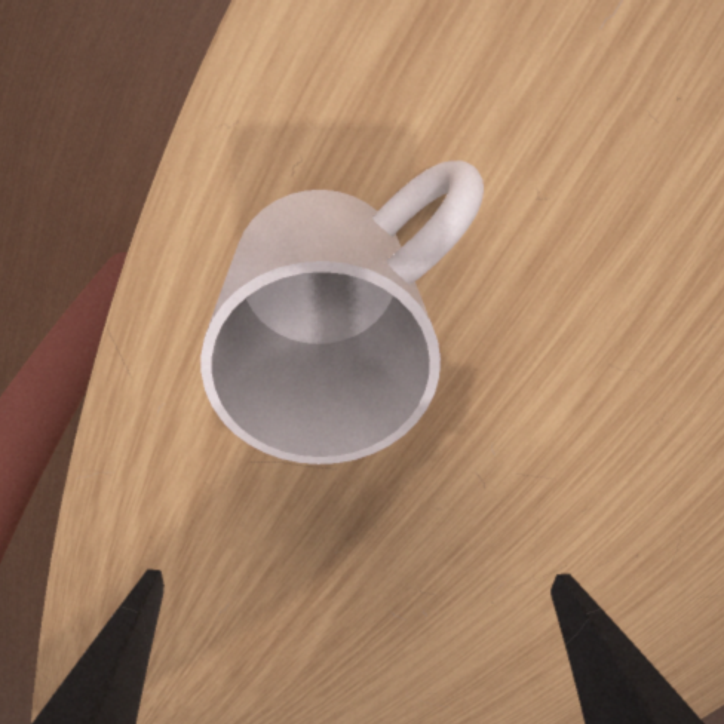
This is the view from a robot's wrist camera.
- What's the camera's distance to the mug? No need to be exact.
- about 228 millimeters
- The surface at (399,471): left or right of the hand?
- right
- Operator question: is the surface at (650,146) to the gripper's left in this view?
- no
